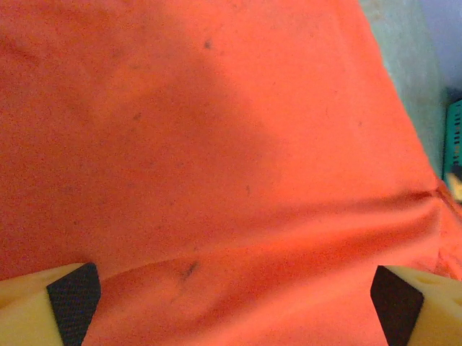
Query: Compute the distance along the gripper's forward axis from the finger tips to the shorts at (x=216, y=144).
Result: The gripper's remaining advance to be level with the shorts at (x=216, y=144) is 5.4 centimeters.
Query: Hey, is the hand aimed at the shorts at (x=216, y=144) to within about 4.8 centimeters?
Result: Yes.
